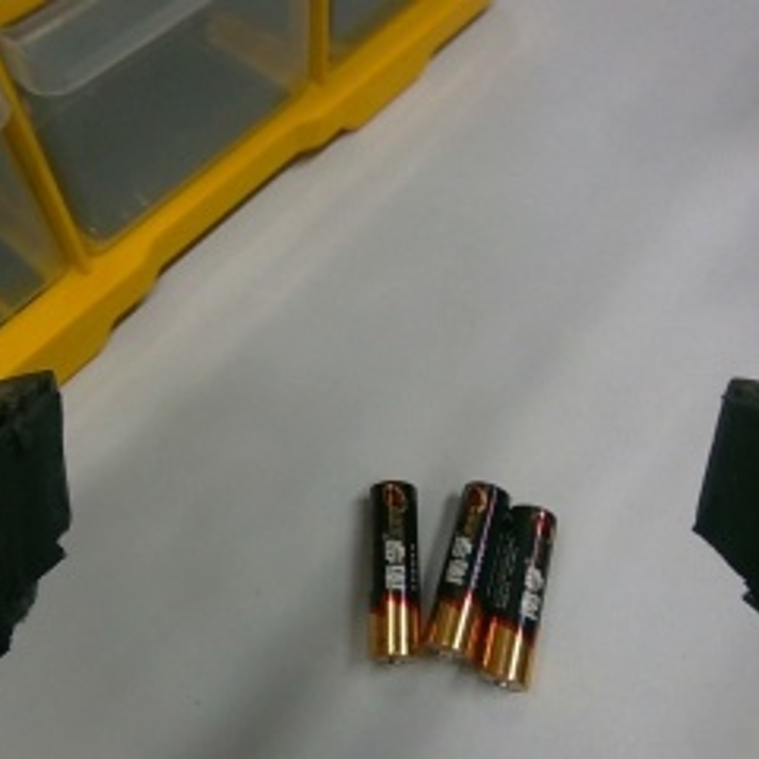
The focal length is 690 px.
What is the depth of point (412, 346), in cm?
23.9
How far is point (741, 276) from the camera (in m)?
0.26
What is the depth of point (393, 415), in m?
0.23
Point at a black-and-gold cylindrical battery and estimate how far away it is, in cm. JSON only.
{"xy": [396, 596], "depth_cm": 18.4}
